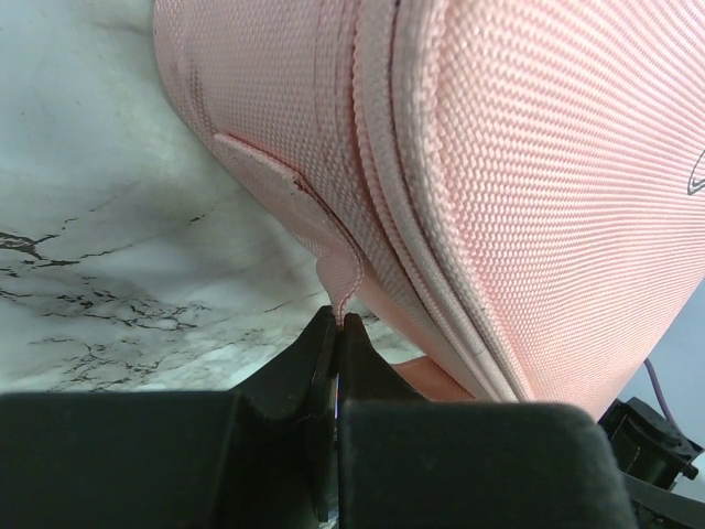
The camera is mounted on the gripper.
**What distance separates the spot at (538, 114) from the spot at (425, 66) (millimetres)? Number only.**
29

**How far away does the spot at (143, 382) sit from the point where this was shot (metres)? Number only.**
0.154

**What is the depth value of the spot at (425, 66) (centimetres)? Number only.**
6.4

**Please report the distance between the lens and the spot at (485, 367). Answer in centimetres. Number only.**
10.9

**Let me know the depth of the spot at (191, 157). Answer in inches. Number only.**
5.1

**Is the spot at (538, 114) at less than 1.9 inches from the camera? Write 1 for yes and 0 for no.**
0

